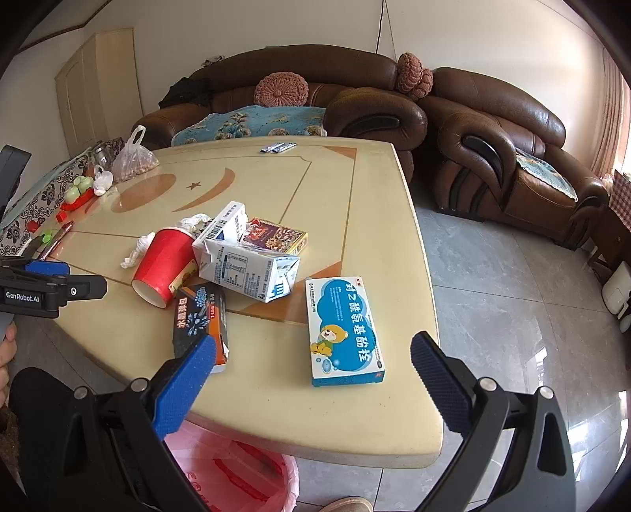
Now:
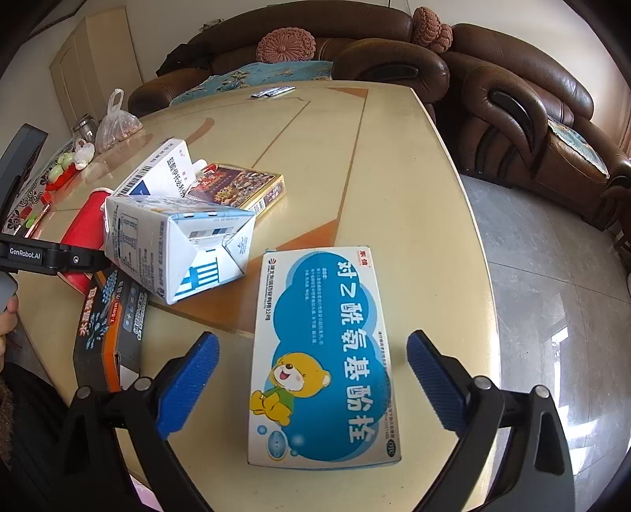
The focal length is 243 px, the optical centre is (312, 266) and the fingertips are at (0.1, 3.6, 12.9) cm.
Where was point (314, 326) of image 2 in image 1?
[337, 313]
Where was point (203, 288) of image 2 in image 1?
[277, 297]
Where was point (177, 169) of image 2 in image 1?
[238, 223]
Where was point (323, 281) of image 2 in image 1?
[339, 293]
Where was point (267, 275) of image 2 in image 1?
[309, 290]
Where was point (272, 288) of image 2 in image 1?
[313, 297]
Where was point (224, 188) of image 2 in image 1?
[270, 239]
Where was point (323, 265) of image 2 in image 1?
[338, 286]
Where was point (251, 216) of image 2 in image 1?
[297, 259]
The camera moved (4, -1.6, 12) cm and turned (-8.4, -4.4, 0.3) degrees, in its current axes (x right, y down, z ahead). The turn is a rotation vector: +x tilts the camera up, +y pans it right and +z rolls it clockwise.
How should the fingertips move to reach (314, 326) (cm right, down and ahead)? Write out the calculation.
In image 1: (337, 313)
Lens distortion: small
Corrected for the turn = (337, 313) rotated by (8.4, 4.4, -0.3) degrees = (356, 277)
Shift in y = 277 - 326 = -49 px
Pixels from centre = 277 - 266 = 11 px
Depth = (focal length * move down - pixels from centre * move ahead) / shift = (243 * (-1.6) - 11 * 12) / (-49) = (-388.8 - 132) / (-49) = -520.8 / (-49) = 10.6 cm
Right of the camera = (x - centre x) * depth / focal length = (314 - 312) * 10.6 / 243 = 0.1 cm
Down from the camera = (y - centre y) * depth / focal length = (326 - 266) * 10.6 / 243 = 2.6 cm
Offset = (right, down, depth) - fingertips = (0.1, 2.6, 10.6) - (0.1, 3.6, 12.9) = (0.0, -1.0, -2.3) cm
Would the fingertips close on that exact spot? maybe
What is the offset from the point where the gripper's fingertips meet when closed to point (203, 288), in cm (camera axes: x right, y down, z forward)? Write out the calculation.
In image 1: (277, 297)
Lens distortion: too large to triangulate
Estimated depth: about 11.5 cm
Right of the camera: about -5.6 cm
Down from the camera: about 1.2 cm
Offset = (right, down, depth) - fingertips = (-5.6, 1.2, 11.5) - (0.1, 3.6, 12.9) = (-5.7, -2.4, -1.4) cm
Would the fingertips close on that exact spot? no
